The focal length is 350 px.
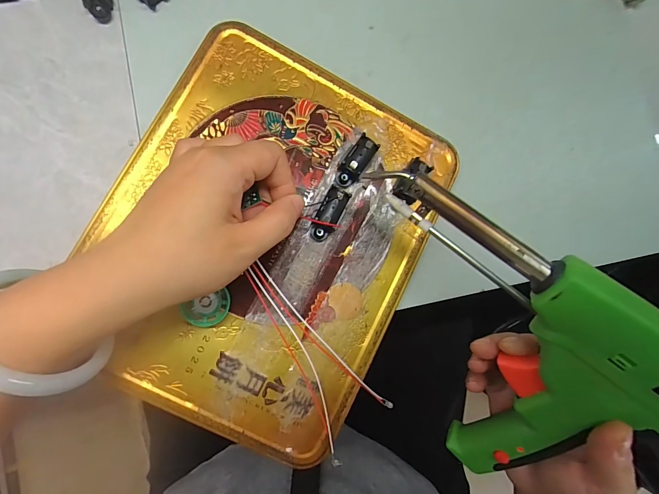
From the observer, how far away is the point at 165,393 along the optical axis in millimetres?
206

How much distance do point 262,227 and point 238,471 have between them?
0.266 m

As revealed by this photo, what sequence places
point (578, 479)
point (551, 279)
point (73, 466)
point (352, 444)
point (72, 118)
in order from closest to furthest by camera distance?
1. point (551, 279)
2. point (578, 479)
3. point (72, 118)
4. point (352, 444)
5. point (73, 466)

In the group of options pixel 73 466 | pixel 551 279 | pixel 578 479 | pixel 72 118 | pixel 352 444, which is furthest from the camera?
pixel 73 466

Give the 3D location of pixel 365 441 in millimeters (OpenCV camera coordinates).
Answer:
(37, 203, 362)

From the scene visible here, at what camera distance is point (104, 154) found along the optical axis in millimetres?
224

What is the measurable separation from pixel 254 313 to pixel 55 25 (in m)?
0.229

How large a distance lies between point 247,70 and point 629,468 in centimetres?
29.9

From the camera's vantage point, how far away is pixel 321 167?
0.756ft

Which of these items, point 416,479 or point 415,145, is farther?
point 416,479

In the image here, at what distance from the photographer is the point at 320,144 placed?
23.2 cm

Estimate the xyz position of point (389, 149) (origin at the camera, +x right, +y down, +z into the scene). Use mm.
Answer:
(42, -68, 241)

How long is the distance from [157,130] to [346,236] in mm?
137

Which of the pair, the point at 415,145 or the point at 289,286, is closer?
the point at 289,286

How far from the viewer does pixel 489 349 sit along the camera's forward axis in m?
0.199

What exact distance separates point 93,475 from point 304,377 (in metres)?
0.765

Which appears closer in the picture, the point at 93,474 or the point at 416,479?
the point at 416,479

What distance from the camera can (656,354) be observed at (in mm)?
144

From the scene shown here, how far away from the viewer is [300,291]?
22.1 cm

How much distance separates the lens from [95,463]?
70.5 centimetres

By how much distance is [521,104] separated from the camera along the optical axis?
1.311ft

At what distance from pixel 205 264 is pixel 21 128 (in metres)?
0.171

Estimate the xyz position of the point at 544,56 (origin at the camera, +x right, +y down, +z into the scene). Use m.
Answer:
(0.234, -0.207, 0.376)
